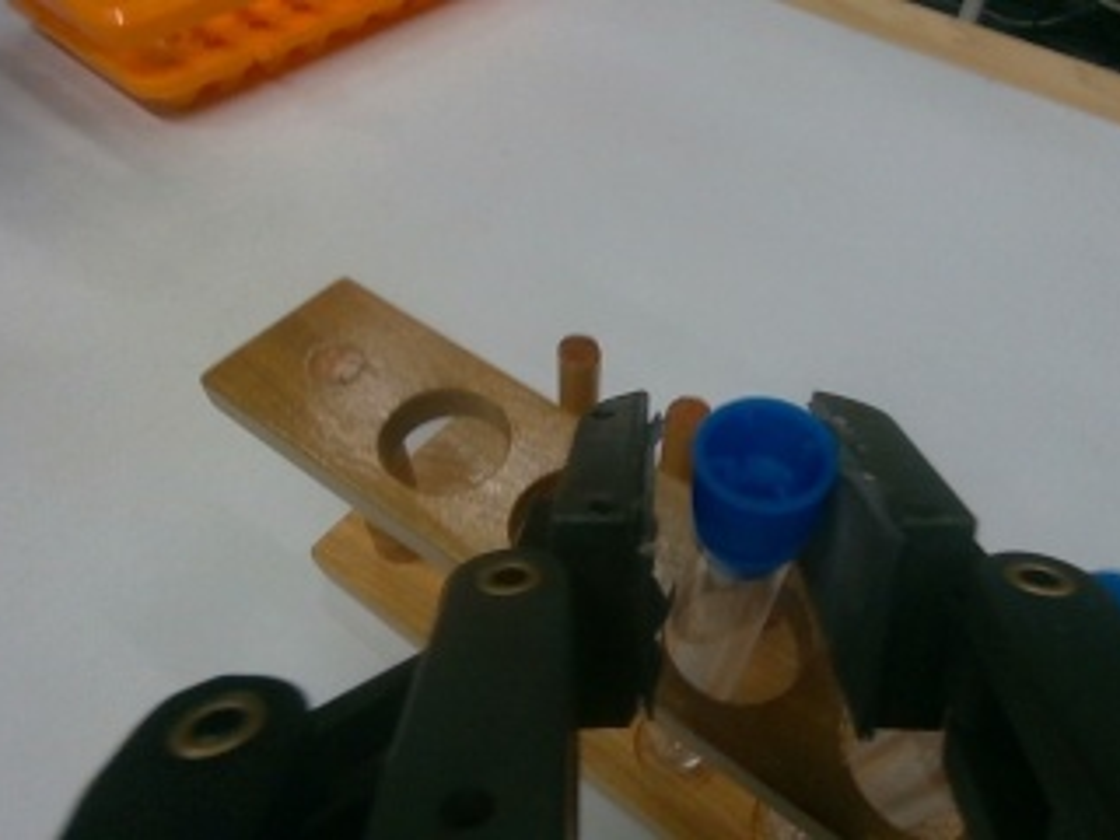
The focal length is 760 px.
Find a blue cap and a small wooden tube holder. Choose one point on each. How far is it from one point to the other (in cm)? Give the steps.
Blue cap: at (764, 456), depth ≈ 8.6 cm
Small wooden tube holder: at (425, 435), depth ≈ 14.3 cm
Gap across the image ≈ 5.5 cm
Depth gap = 14.3 − 8.6 = 5.7 cm
Total distance = √(gap across the image² + depth gap²) = √(5.5² + 5.7²) = 7.9 cm
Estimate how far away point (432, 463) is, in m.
0.133
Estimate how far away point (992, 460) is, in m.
0.245
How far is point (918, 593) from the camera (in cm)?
7.2
